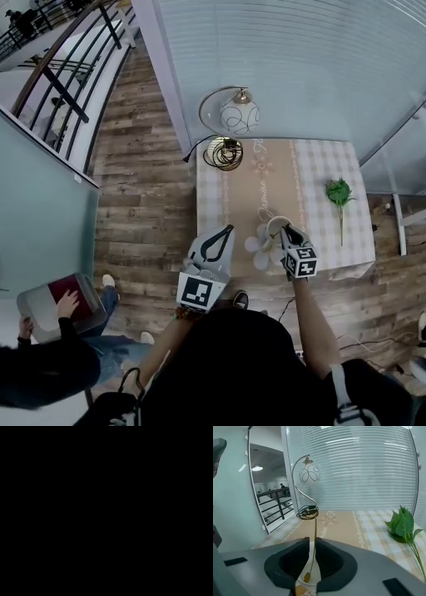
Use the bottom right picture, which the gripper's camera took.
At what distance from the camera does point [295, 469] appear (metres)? roughly 0.532 metres
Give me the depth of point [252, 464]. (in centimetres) roughly 166.7 centimetres
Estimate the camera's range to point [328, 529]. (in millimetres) roughly 355 millimetres
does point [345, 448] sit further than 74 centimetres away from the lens no
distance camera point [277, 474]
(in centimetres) roughly 300.8 centimetres
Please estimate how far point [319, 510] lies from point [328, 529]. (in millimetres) roughly 239 millimetres
